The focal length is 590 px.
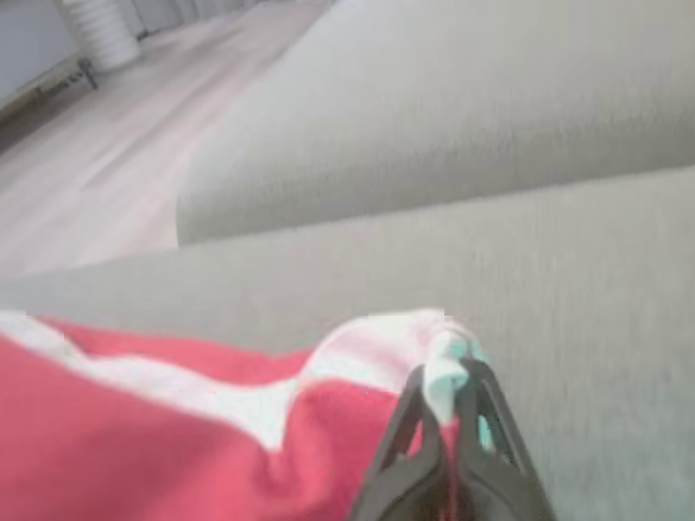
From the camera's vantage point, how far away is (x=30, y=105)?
3.208 m

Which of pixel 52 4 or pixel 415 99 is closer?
pixel 415 99

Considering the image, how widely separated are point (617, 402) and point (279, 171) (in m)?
0.414

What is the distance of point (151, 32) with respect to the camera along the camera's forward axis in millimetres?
4039

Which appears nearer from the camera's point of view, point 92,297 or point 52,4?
point 92,297

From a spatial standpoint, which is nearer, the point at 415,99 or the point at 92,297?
the point at 92,297

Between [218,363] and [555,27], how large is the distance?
45.6 cm

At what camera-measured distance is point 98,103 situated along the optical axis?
9.256ft

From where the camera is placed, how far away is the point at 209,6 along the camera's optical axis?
12.678ft

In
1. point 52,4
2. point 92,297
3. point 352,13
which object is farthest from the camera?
point 52,4

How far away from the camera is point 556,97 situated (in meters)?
0.447

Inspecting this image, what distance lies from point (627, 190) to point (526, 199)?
0.049 metres

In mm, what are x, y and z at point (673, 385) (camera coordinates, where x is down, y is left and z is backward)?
(35, -93, -154)

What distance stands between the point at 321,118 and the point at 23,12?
270.1 centimetres

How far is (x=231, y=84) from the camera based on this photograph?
7.756 ft

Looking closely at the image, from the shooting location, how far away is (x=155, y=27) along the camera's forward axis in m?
4.024

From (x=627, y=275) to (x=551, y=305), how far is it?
31 millimetres

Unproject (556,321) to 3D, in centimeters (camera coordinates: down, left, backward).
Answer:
(2.1, -7.2, -19.5)

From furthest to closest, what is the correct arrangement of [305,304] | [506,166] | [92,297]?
[506,166] → [92,297] → [305,304]

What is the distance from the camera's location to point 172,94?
2.510 meters

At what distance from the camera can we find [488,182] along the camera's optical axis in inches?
17.99

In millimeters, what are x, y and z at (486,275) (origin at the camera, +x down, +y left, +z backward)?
(6, -56, -235)

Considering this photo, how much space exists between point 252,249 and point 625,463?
0.243 meters
